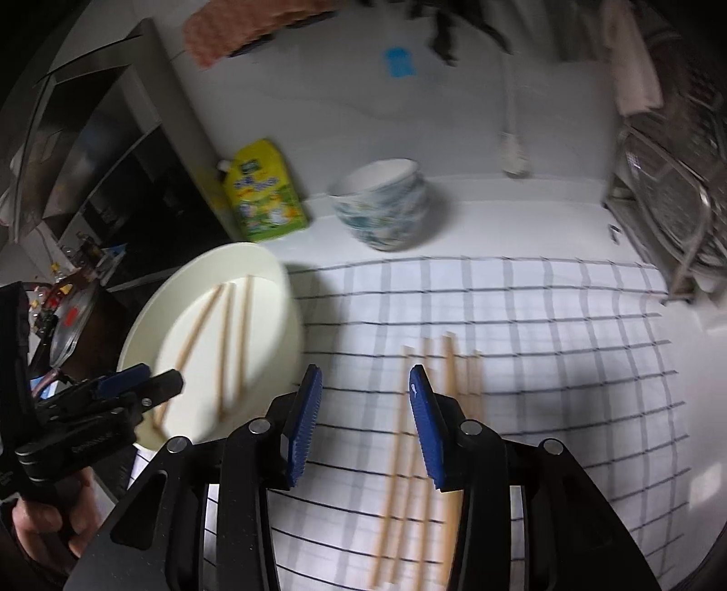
Looking at this photo, what's the depth of the spot at (373, 249)?
a. 29.4 inches
b. 15.0 inches
Answer: b
Figure out whether the spot at (353, 500) or the spot at (506, 290) is nearer the camera.
a. the spot at (353, 500)
b. the spot at (506, 290)
Answer: a
Which sits closer to the camera, the spot at (504, 199) or the spot at (554, 380), in this frame?
a. the spot at (554, 380)
b. the spot at (504, 199)
Answer: a
the depth at the spot at (529, 216)?
a. 7.5 inches
b. 25.6 inches
c. 13.8 inches
Answer: c
Has the spot at (578, 298) got more than 5 inches of space between it and the camera?
a. No
b. Yes
Answer: b
Can you estimate how far the spot at (506, 290) is from the spot at (373, 249)?
a. 7.4 inches
b. 15.8 inches
Answer: a
